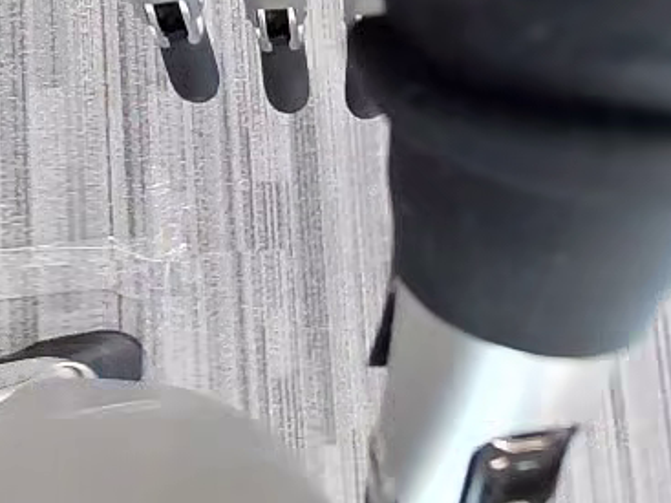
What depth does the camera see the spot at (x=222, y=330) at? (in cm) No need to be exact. 60cm
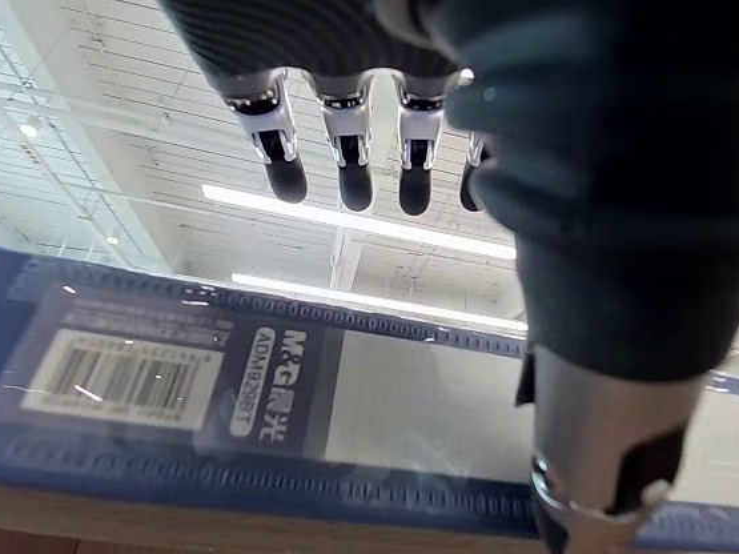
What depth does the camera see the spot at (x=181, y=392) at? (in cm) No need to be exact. 9cm
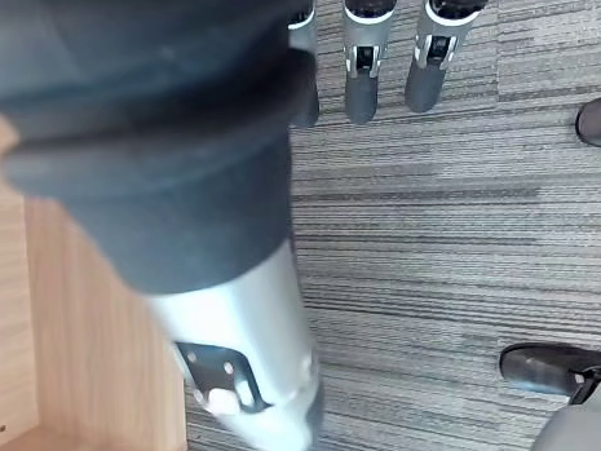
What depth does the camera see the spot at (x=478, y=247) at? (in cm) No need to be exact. 57cm
